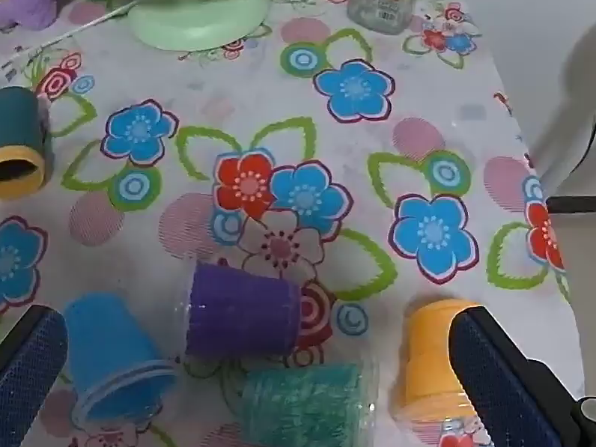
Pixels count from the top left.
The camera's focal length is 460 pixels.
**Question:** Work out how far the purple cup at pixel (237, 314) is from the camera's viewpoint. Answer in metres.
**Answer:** around 0.276 m

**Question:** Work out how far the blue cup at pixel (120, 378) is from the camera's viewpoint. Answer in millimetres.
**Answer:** around 245 mm

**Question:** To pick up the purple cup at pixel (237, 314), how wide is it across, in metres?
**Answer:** around 0.073 m

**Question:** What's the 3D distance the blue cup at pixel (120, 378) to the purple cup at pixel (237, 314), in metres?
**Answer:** around 0.082 m

